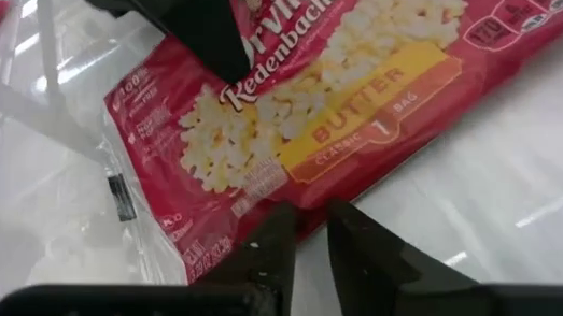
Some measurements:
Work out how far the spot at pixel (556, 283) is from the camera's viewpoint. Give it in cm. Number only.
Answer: 8.0
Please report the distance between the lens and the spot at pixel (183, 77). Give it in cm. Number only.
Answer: 13.9
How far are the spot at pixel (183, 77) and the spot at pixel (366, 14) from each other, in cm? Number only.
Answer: 7.4
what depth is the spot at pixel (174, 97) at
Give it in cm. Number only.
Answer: 13.9
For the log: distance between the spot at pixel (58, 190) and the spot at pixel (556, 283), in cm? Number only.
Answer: 19.4
